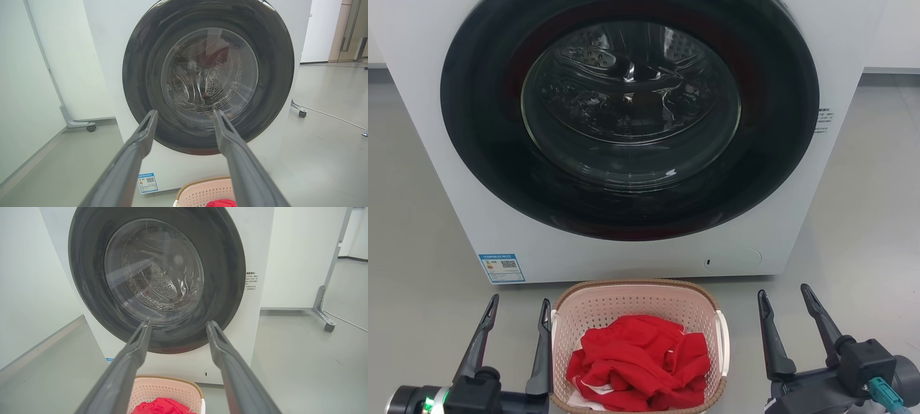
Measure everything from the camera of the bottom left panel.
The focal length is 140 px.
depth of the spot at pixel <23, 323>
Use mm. The spot at pixel <23, 323> sits about 819 mm away.
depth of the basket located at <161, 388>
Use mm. The basket located at <161, 388> sits about 516 mm away.
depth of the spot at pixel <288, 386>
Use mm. The spot at pixel <288, 386> sits about 587 mm away.
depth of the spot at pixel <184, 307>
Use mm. The spot at pixel <184, 307> sits about 452 mm away.
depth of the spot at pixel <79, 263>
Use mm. The spot at pixel <79, 263> sits about 399 mm away.
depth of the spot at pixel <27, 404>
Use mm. The spot at pixel <27, 404> sits about 618 mm away.
